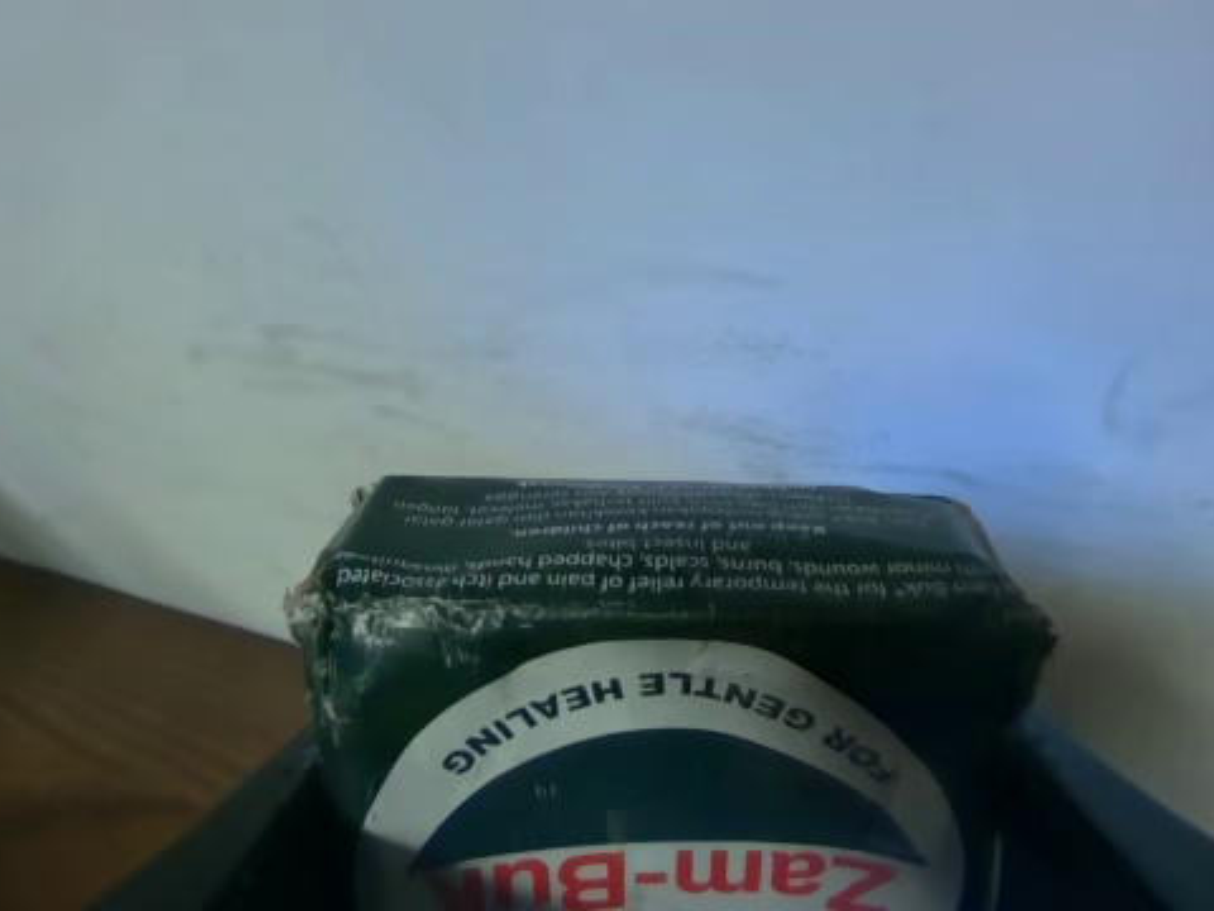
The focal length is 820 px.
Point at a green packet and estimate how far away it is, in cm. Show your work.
Position in the image: (674, 687)
Edge pixels: (310, 690), (1023, 707)
Size in pixels = sqrt((1023 - 310)^2 + (707 - 690)^2) = 713 px
True size: about 5.9 cm
Distance = focal length * true size / size in pixels = 820 * 5.9 / 713 = 6.8 cm
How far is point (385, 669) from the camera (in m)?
0.065
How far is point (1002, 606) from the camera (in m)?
0.066
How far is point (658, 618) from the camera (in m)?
0.064
